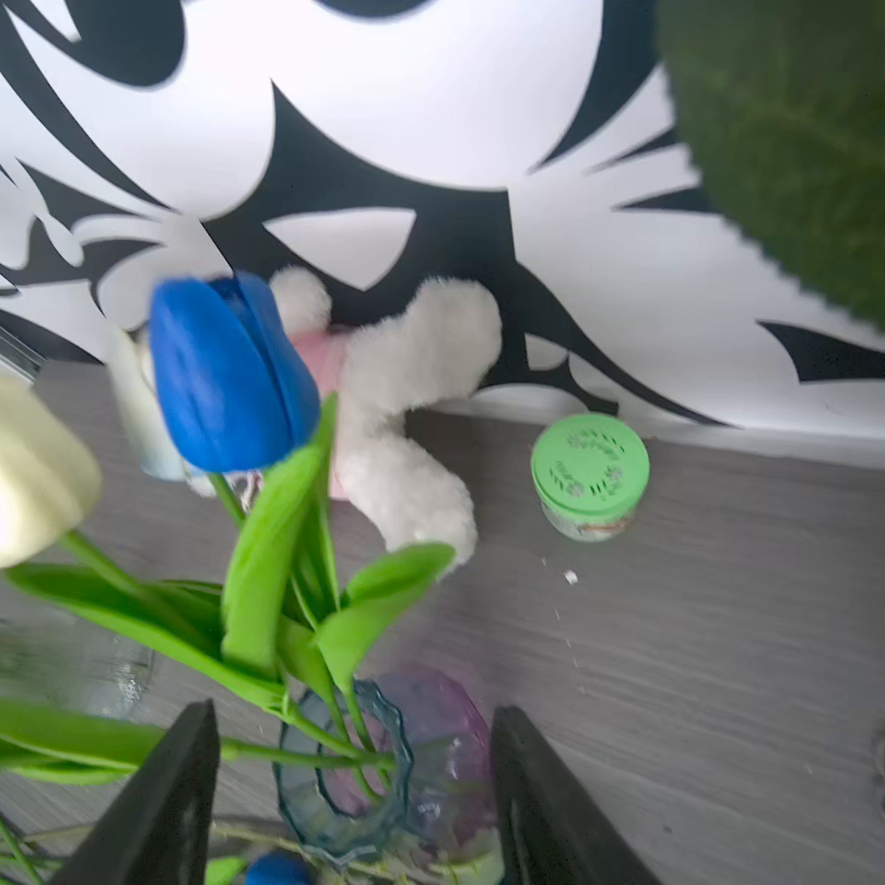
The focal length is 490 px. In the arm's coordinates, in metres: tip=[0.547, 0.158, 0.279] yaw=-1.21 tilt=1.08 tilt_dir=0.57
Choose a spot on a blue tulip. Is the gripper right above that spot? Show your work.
Blue tulip: pixel (234, 385)
Where the gripper would land: (528, 771)
Offset right in the picture ≈ -0.015 m
Offset up in the picture ≈ 0.054 m
Picture right, in the arm's axes = (cos(yaw), sin(yaw)) = (cos(-1.21), sin(-1.21)) = (0.353, -0.936)
Picture up, in the arm's axes = (-sin(yaw), cos(yaw)) = (0.936, 0.353)
Move = offset right * picture right + offset up * picture up = -0.015 * (0.353, -0.936) + 0.054 * (0.936, 0.353) = (0.045, 0.033) m
Target = tip + move = (0.547, 0.158) + (0.045, 0.033) = (0.592, 0.191) m
Distance to move = sqrt(0.045^2 + 0.033^2) = 0.056 m
Lined up (within 0.02 m)? 0.056 >= 0.02, so no
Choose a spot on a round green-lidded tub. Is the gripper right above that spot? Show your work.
Round green-lidded tub: pixel (588, 453)
Where the gripper would land: (528, 771)
Offset right in the picture ≈ 0.068 m
Offset up in the picture ≈ 0.160 m
Picture right, in the arm's axes = (cos(yaw), sin(yaw)) = (cos(-1.21), sin(-1.21)) = (0.353, -0.936)
Picture up, in the arm's axes = (-sin(yaw), cos(yaw)) = (0.936, 0.353)
Move = offset right * picture right + offset up * picture up = 0.068 * (0.353, -0.936) + 0.160 * (0.936, 0.353) = (0.174, -0.007) m
Target = tip + move = (0.547, 0.158) + (0.174, -0.007) = (0.721, 0.151) m
Distance to move = sqrt(0.174^2 + (-0.007)^2) = 0.174 m
Lined up (within 0.02 m)? 0.174 >= 0.02, so no
